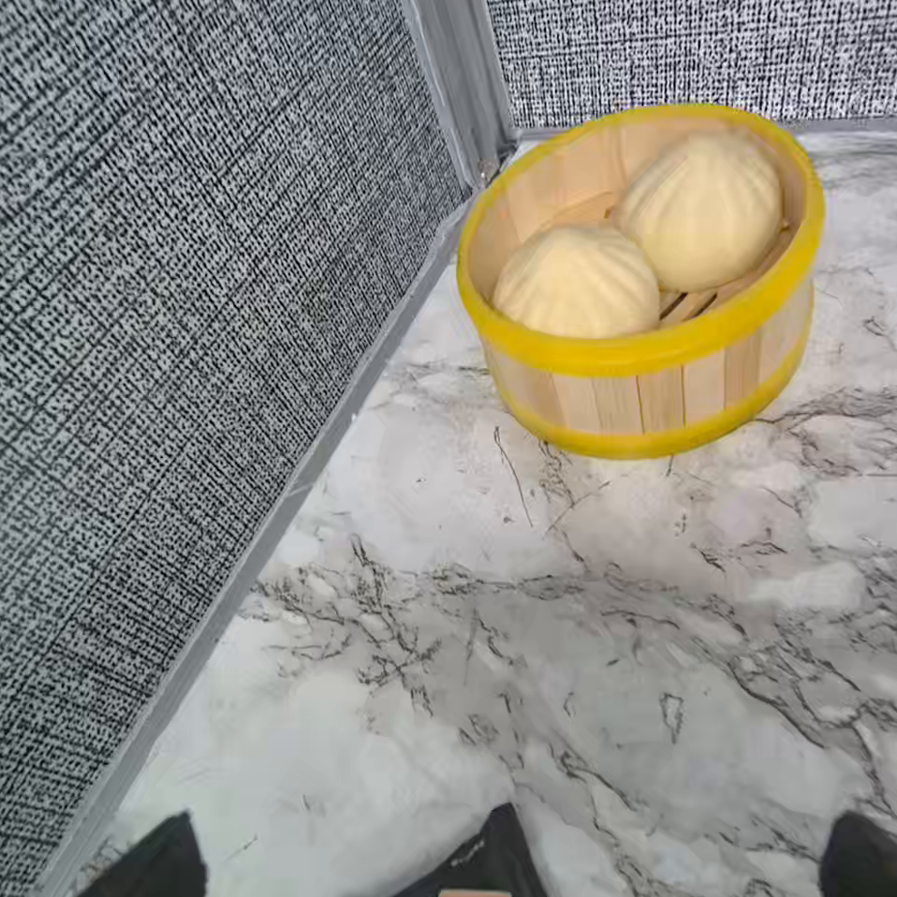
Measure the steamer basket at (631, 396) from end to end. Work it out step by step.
Actual size ≈ 14.2 cm
Endpoints: (484, 346), (823, 213)
Apparent size = √((823 - 484)² + (346 - 213)²) = 364 px
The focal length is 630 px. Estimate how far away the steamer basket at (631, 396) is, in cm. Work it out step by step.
Depth = focal length × actual size / apparent size = 630 × 14.2 / 364 = 24.6 cm
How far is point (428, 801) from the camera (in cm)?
23.1
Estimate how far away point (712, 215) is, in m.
0.266
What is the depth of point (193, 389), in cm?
34.2
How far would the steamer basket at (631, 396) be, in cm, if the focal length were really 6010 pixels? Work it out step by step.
Depth = focal length × actual size / apparent size = 6010 × 14.2 / 364 = 234.5 cm
